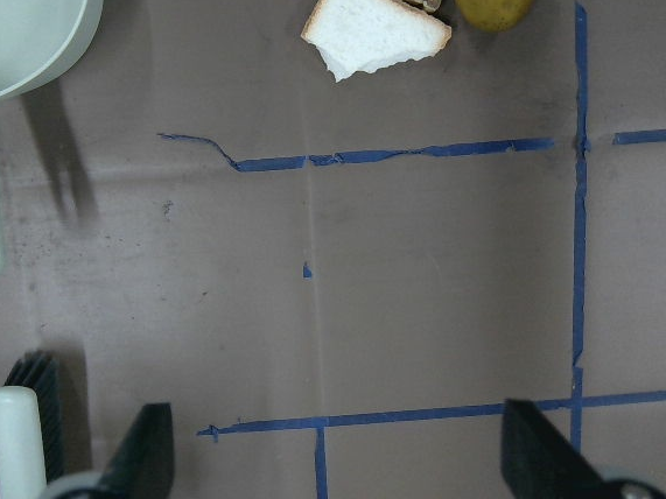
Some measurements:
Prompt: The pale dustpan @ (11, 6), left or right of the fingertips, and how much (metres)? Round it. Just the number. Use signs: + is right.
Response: -0.24

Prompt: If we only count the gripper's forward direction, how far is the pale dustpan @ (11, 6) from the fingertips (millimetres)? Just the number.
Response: 301

